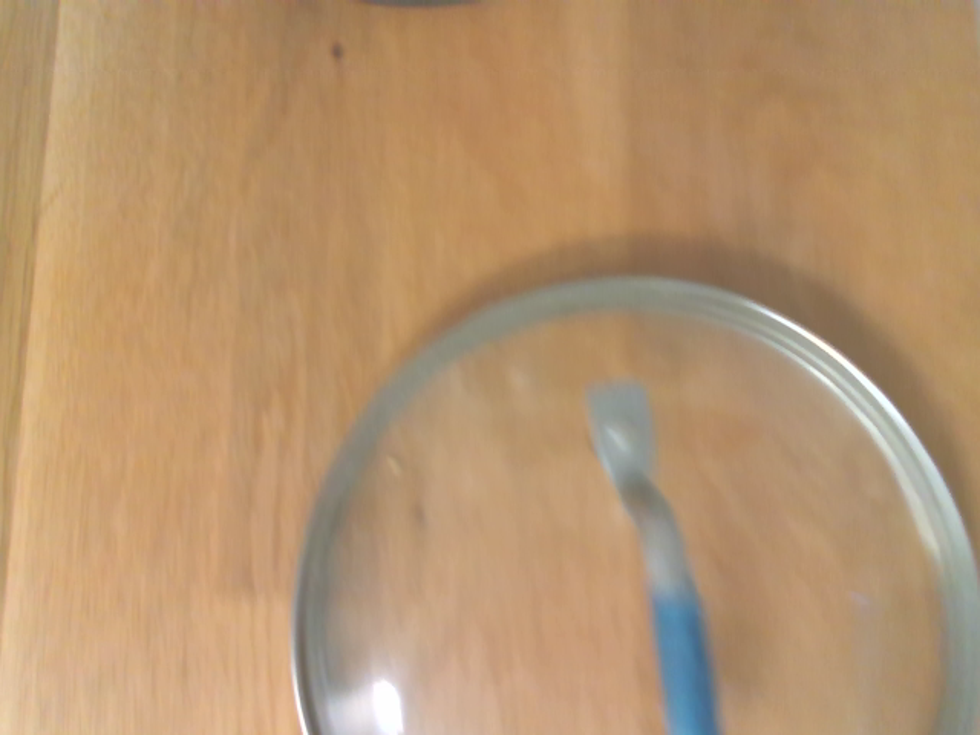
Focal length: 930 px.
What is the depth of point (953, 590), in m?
0.222
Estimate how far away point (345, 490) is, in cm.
22.4
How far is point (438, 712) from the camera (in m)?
0.217
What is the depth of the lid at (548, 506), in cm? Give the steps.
Real span ~ 15.2 cm
Edge pixels: (317, 506), (953, 506)
Span in pixels = 953 - 317 = 636 px
Depth = focal length * real span / span in pixels = 930 * 15.2 / 636 = 22.2 cm
